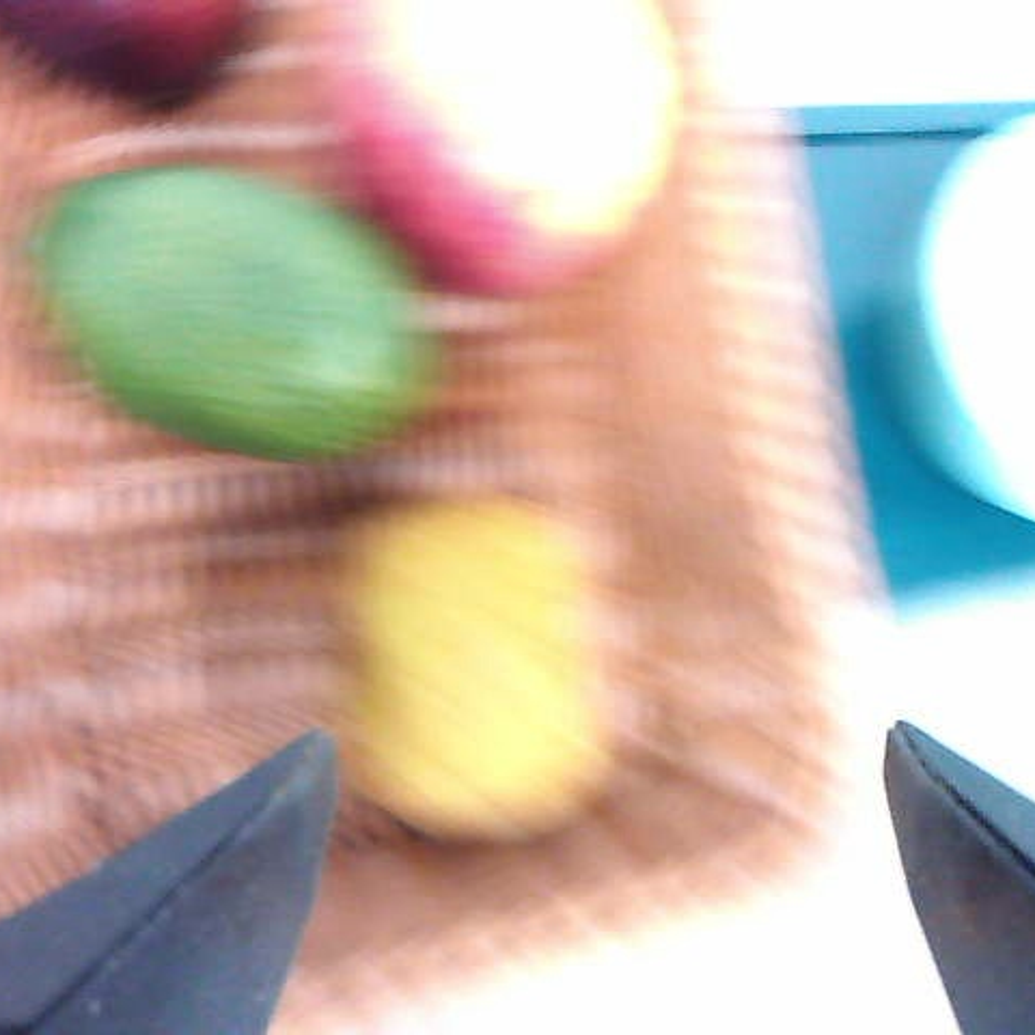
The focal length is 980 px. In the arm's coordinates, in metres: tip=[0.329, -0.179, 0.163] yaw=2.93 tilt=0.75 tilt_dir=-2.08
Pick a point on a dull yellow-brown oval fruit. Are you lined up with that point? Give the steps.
Dull yellow-brown oval fruit: pixel (475, 723)
Going straight down, the gripper lands at: (515, 802)
Error right in the image ≈ -0.009 m
Error up in the image ≈ 0.015 m
Image right, in the arm's axes = (cos(yaw), sin(yaw)) = (cos(2.93), sin(2.93)) = (-0.978, 0.210)
Image up, in the arm's axes = (-sin(yaw), cos(yaw)) = (-0.210, -0.978)
Move = error right · image right + error up · image up = -0.009 · (-0.978, 0.210) + 0.015 · (-0.210, -0.978) = (0.006, -0.017) m
New position = tip + move = (0.329, -0.179) + (0.006, -0.017) = (0.335, -0.196) m
Distance to move = √(0.006² + (-0.017)²) = 0.018 m
Lined up (within 0.02 m)? 0.018 < 0.02, so yes
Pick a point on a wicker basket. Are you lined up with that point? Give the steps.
Wicker basket: pixel (126, 635)
Going straight down, the gripper lands at: (515, 802)
Error right in the image ≈ -0.085 m
Error up in the image ≈ 0.040 m
Image right, in the arm's axes = (cos(yaw), sin(yaw)) = (cos(2.93), sin(2.93)) = (-0.978, 0.210)
Image up, in the arm's axes = (-sin(yaw), cos(yaw)) = (-0.210, -0.978)
Move = error right · image right + error up · image up = -0.085 · (-0.978, 0.210) + 0.040 · (-0.210, -0.978) = (0.075, -0.057) m
New position = tip + move = (0.329, -0.179) + (0.075, -0.057) = (0.404, -0.236) m
Distance to move = √(0.075² + (-0.057)²) = 0.094 m
Lined up (within 0.02 m)? 0.094 ≥ 0.02, so no
